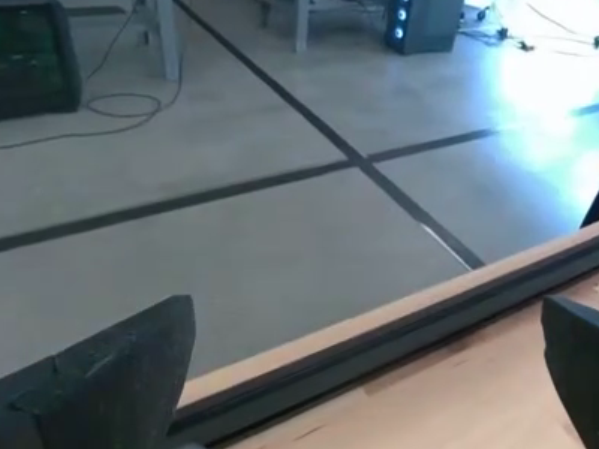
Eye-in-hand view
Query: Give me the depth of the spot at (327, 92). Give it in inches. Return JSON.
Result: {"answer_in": 115.9}
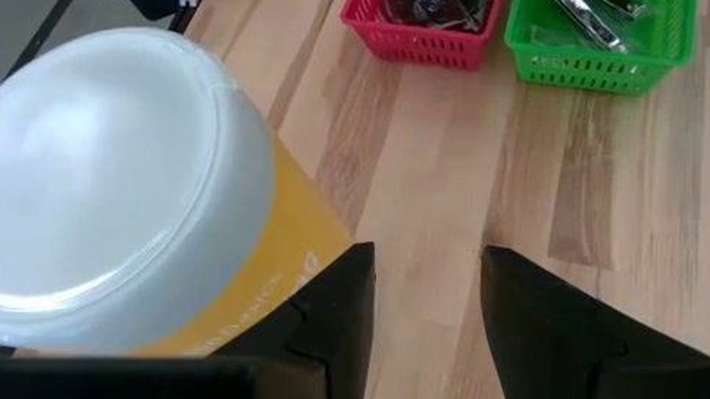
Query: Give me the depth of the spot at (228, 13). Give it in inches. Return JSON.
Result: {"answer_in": 18.4}
